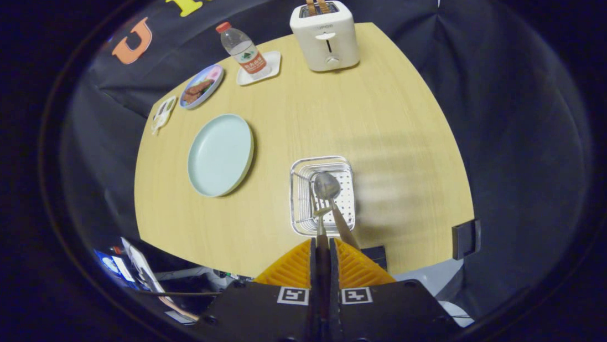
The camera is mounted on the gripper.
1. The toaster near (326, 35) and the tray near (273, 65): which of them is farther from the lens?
tray
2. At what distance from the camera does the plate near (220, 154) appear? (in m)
0.398
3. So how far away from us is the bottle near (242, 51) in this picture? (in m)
0.307
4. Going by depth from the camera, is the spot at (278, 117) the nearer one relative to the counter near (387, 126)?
no
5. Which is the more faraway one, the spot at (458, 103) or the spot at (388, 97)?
spot at (458, 103)
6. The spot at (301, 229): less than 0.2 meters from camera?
no
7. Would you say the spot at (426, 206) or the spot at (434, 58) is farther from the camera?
spot at (434, 58)
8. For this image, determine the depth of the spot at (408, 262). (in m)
0.230
